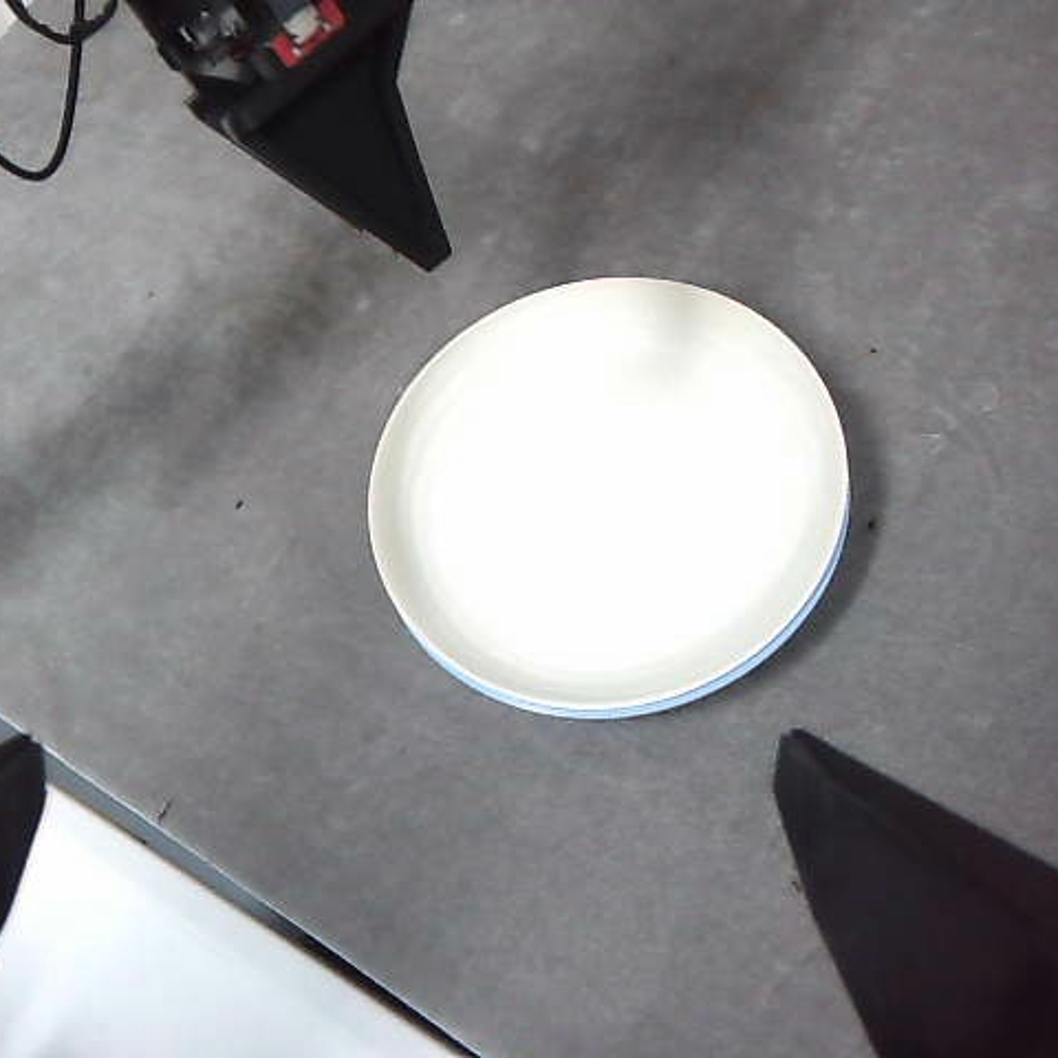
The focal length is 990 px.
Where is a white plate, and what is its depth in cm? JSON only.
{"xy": [609, 483], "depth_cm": 44.8}
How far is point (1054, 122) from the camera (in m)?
0.466
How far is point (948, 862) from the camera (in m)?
0.089
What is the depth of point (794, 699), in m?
0.388
